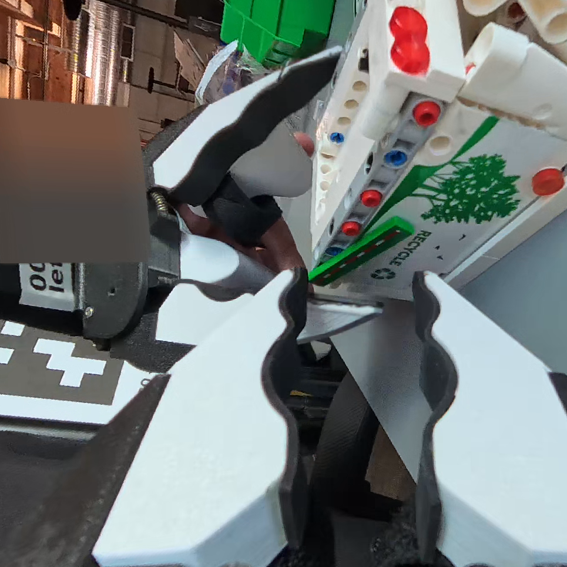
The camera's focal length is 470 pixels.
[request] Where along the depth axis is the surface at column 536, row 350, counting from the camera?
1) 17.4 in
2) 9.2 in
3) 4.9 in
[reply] 3
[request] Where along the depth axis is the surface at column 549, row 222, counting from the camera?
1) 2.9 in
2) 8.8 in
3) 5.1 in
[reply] 3
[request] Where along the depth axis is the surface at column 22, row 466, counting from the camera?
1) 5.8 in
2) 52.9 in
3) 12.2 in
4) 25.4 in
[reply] 3
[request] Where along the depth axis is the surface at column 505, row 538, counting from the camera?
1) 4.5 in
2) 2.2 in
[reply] 2
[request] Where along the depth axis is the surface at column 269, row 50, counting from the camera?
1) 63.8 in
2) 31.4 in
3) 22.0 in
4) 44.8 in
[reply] 3
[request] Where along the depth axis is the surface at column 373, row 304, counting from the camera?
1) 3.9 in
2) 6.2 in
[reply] 2
